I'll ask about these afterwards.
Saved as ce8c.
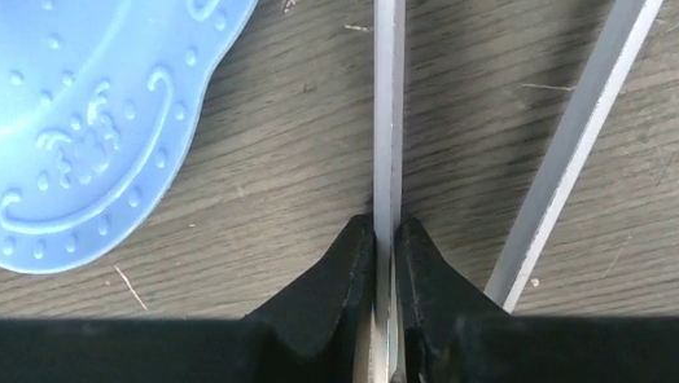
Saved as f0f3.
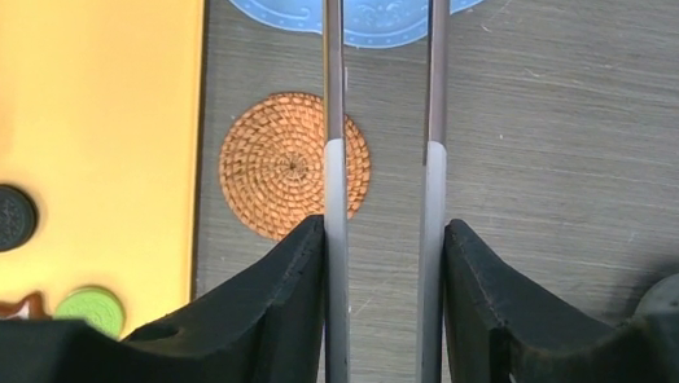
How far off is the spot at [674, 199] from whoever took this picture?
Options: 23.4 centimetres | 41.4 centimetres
41.4 centimetres
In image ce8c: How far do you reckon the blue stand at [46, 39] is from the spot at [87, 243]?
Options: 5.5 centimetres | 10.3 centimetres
5.5 centimetres
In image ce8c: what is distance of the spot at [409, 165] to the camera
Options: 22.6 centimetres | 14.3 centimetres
14.3 centimetres
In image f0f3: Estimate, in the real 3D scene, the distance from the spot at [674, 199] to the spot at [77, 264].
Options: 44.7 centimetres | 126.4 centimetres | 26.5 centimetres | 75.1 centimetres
44.7 centimetres
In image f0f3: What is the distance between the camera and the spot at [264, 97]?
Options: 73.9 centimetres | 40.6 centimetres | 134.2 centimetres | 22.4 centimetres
40.6 centimetres
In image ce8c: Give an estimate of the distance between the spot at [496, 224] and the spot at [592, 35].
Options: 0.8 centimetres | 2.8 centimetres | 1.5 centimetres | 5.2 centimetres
5.2 centimetres
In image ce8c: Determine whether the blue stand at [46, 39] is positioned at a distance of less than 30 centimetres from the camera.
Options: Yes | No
Yes
